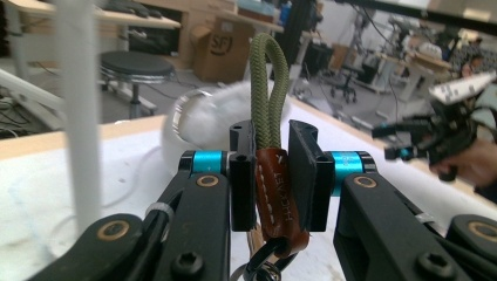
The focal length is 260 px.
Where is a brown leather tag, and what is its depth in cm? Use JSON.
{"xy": [277, 207], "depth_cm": 9.8}
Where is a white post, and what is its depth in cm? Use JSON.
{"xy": [76, 38], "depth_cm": 14.1}
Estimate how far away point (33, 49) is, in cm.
136.9
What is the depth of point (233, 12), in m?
2.319
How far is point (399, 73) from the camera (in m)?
3.709
